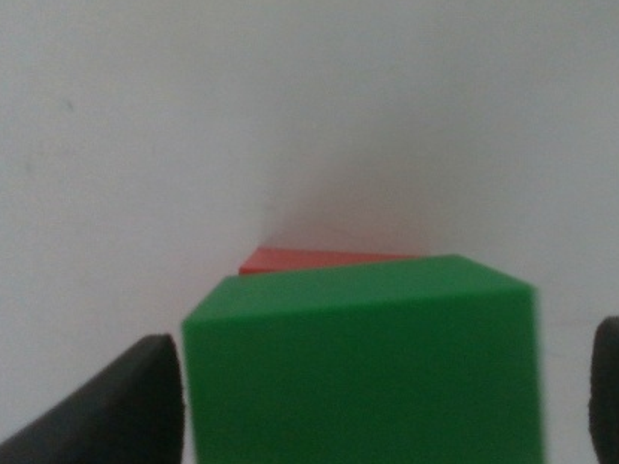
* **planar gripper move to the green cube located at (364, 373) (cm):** 0.5 left, 0.9 up
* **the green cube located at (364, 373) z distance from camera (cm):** 10.7
